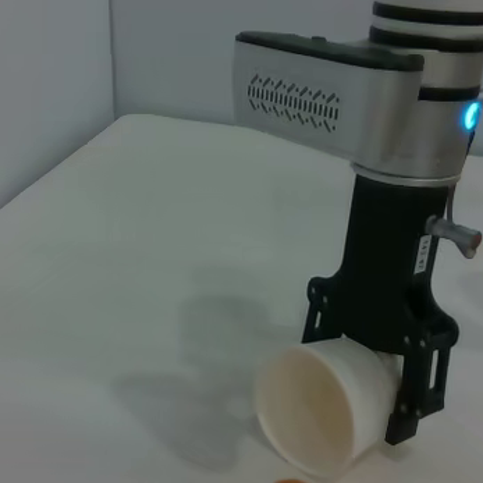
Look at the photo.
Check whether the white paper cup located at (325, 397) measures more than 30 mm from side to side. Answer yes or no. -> Yes.
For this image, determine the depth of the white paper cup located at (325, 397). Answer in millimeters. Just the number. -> 464
